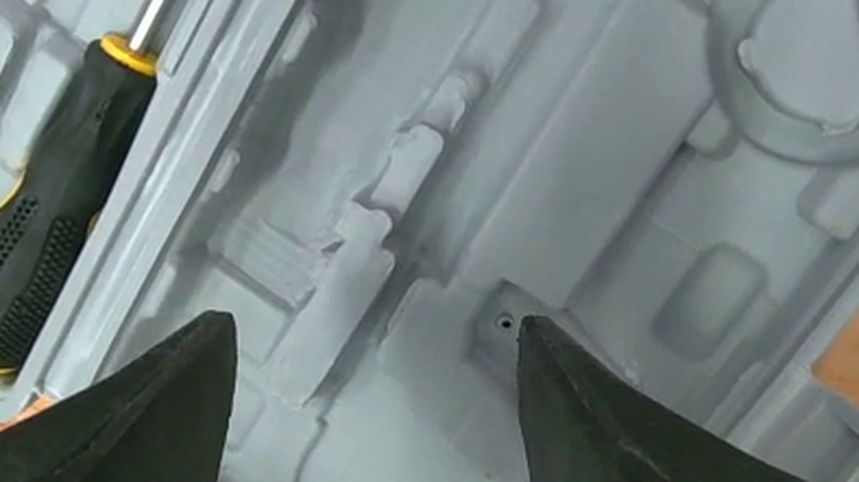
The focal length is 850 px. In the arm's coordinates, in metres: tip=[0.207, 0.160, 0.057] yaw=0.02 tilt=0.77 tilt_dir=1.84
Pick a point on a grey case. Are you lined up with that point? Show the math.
Grey case: pixel (578, 25)
Where the gripper would land if lowered straight down: (411, 302)
Error right in the picture ~ 0.032 m
Error up in the picture ~ 0.056 m
Picture right, in the arm's axes = (cos(yaw), sin(yaw)) = (cos(0.02), sin(0.02)) = (1.000, 0.020)
Picture up, in the arm's axes = (-sin(yaw), cos(yaw)) = (-0.020, 1.000)
Move = error right * picture right + error up * picture up = 0.032 * (1.000, 0.020) + 0.056 * (-0.020, 1.000) = (0.031, 0.057) m
Goal = tip + move = (0.207, 0.160) + (0.031, 0.057) = (0.238, 0.217) m
Length of the move = sqrt(0.031**2 + 0.057**2) = 0.065 m
Lined up (within 0.02 m)? 0.065 >= 0.02, so no
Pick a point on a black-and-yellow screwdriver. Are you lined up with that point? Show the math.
Black-and-yellow screwdriver: pixel (27, 251)
Where the gripper would land if lowered straight down: (411, 302)
Error right in the picture ~ -0.083 m
Error up in the picture ~ 0.010 m
Picture right, in the arm's axes = (cos(yaw), sin(yaw)) = (cos(0.02), sin(0.02)) = (1.000, 0.020)
Picture up, in the arm's axes = (-sin(yaw), cos(yaw)) = (-0.020, 1.000)
Move = error right * picture right + error up * picture up = -0.083 * (1.000, 0.020) + 0.010 * (-0.020, 1.000) = (-0.083, 0.008) m
Goal = tip + move = (0.207, 0.160) + (-0.083, 0.008) = (0.124, 0.168) m
Length of the move = sqrt((-0.083)**2 + 0.008**2) = 0.083 m
Lined up (within 0.02 m)? 0.083 >= 0.02, so no
